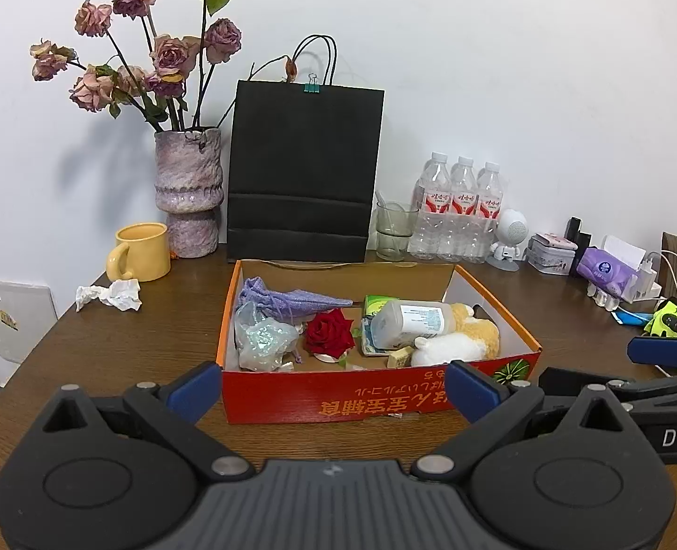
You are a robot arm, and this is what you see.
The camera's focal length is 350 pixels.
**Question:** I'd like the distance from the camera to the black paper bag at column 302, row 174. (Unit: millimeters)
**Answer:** 583mm

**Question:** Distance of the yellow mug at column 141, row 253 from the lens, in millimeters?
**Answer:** 507mm

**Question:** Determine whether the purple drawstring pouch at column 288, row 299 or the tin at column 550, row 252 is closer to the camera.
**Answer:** The purple drawstring pouch

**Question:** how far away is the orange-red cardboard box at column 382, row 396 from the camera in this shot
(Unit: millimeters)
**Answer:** 308mm

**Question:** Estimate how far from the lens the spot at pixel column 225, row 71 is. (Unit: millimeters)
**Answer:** 583mm

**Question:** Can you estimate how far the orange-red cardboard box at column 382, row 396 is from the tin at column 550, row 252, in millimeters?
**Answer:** 647mm

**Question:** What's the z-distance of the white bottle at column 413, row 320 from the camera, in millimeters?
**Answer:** 380mm

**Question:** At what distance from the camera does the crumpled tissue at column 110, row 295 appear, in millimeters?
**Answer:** 449mm

